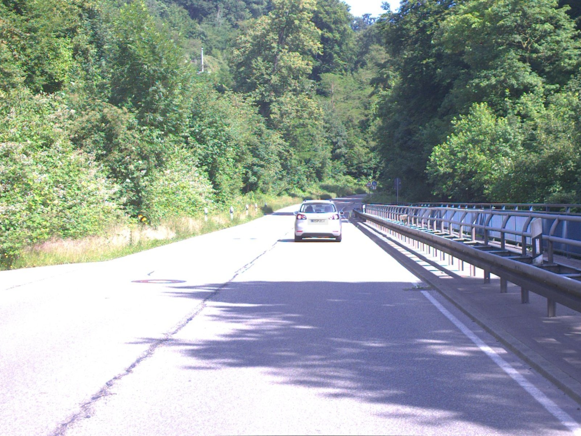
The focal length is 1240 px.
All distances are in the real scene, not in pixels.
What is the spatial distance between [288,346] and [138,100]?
115 feet

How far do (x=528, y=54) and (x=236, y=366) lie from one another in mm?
69432

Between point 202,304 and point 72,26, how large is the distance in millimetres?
31545

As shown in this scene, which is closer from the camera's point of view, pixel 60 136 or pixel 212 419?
pixel 212 419

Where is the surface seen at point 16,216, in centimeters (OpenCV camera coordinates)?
(-647, -5, 2949)

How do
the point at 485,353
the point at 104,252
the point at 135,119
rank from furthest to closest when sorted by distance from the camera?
the point at 135,119 > the point at 104,252 > the point at 485,353

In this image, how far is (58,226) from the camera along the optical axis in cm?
2959

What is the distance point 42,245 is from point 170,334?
17.4 metres

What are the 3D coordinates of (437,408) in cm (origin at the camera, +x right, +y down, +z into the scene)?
(94, 121, 796)

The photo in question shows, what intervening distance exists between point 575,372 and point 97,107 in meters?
38.8

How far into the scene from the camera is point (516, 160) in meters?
64.0

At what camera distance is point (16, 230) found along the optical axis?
94.9 ft

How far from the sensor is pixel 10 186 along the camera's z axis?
30898mm

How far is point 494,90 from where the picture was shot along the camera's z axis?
78103 mm

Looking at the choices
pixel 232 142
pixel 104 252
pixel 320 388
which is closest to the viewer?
pixel 320 388

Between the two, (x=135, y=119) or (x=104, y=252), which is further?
(x=135, y=119)

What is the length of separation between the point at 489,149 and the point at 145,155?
28.4 m

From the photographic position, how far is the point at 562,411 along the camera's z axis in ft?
25.6

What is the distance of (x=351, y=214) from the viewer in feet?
147

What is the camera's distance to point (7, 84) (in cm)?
3322

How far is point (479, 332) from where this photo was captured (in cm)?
1270

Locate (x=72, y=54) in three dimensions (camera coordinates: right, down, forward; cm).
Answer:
(-816, -606, 4668)

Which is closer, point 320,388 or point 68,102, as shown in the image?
point 320,388
